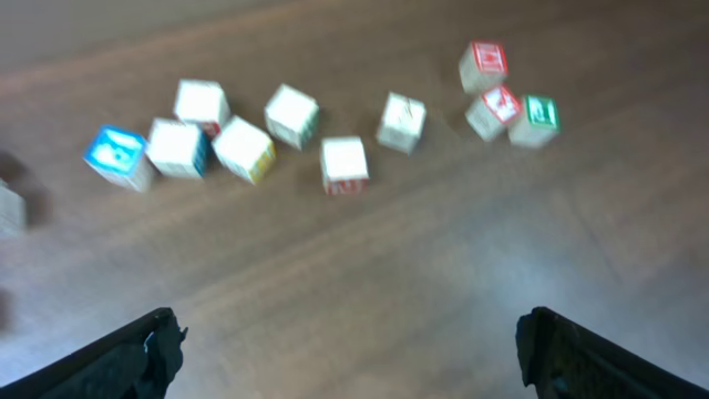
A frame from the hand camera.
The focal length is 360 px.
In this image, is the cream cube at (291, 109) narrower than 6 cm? yes
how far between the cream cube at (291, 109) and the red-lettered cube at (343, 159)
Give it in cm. 5.8 cm
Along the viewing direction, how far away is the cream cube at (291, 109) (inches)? Approximately 11.0 in.
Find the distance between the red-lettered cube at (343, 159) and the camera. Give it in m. Somewhere near 0.270 m.
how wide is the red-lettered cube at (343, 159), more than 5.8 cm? no
